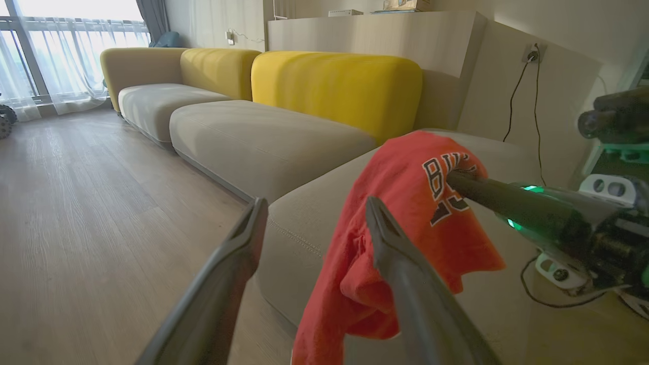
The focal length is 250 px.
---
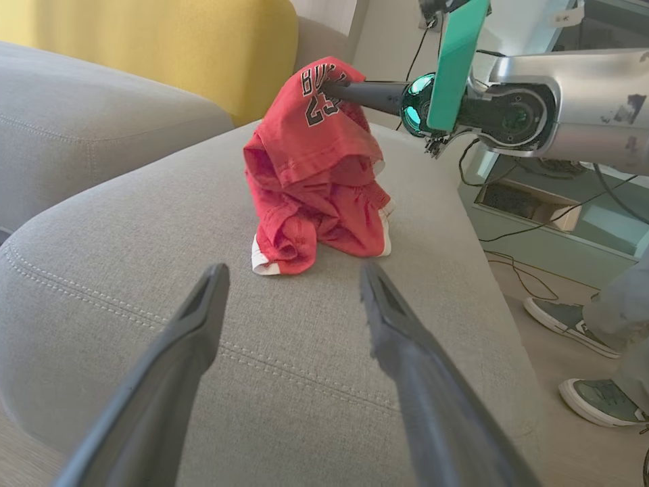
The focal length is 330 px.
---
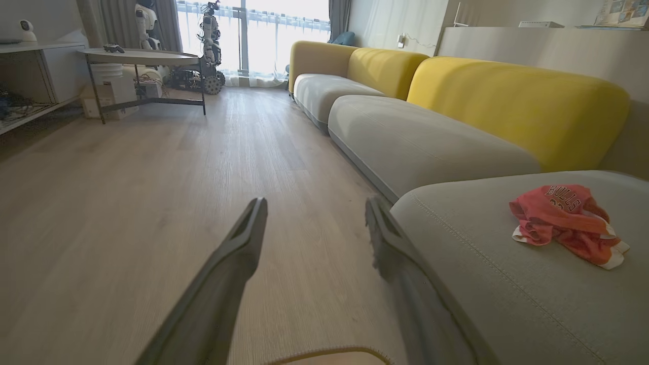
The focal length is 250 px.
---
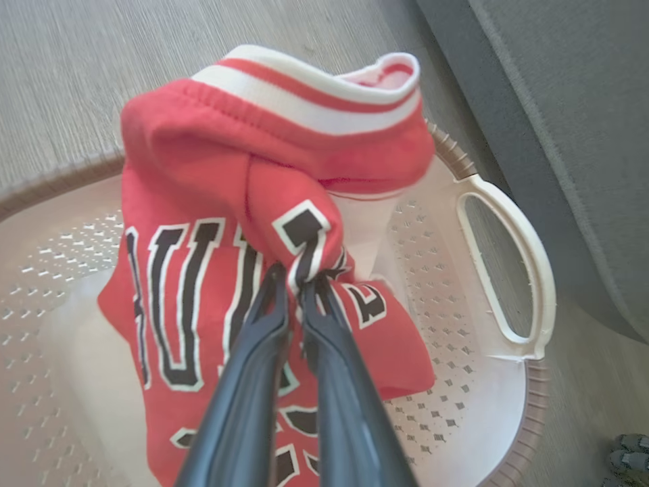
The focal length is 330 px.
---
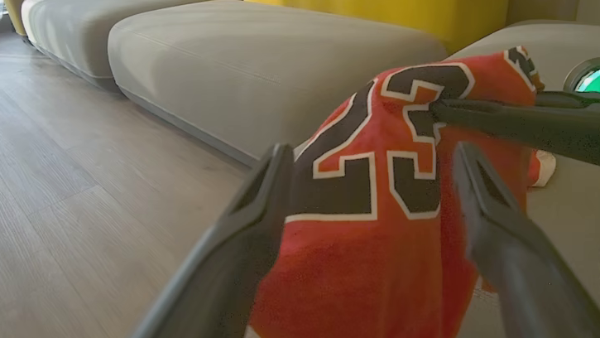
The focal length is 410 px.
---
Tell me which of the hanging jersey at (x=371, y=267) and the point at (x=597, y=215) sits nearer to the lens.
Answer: the hanging jersey at (x=371, y=267)
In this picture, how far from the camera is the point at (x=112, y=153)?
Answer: 1.41 m
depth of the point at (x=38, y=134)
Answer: 1.59 m
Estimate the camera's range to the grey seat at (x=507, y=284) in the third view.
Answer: 0.39 m
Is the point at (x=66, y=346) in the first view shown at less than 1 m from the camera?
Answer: yes
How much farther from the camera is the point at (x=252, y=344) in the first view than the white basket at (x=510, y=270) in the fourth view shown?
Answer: 0.23 m
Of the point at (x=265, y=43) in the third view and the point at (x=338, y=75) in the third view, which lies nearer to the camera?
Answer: the point at (x=338, y=75) in the third view
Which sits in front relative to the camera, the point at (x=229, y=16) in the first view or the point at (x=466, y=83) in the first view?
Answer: the point at (x=466, y=83) in the first view
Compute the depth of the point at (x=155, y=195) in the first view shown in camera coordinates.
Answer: 1.22 m
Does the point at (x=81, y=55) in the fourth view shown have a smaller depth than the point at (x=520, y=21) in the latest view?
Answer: yes
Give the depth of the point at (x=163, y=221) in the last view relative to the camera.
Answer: 1.09 m
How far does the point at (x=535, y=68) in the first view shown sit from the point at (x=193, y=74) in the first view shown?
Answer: 2.47 m
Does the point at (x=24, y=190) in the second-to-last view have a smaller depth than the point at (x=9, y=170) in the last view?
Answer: yes
